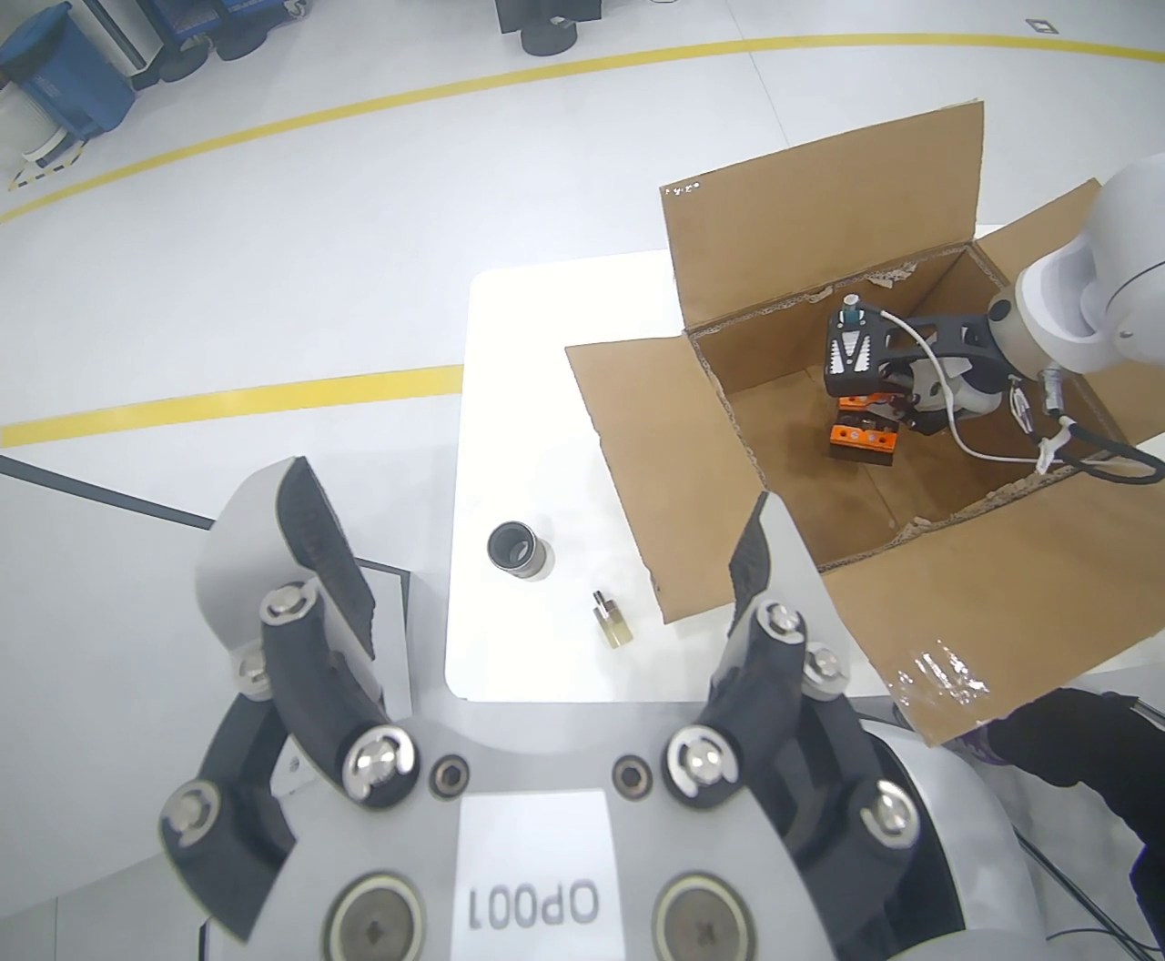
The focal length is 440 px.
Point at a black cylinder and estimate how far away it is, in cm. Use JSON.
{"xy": [516, 549], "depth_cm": 44.5}
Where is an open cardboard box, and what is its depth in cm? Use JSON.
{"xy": [937, 190], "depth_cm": 32.9}
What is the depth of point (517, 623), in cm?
48.7
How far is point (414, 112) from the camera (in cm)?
180.7
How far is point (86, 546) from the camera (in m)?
0.382
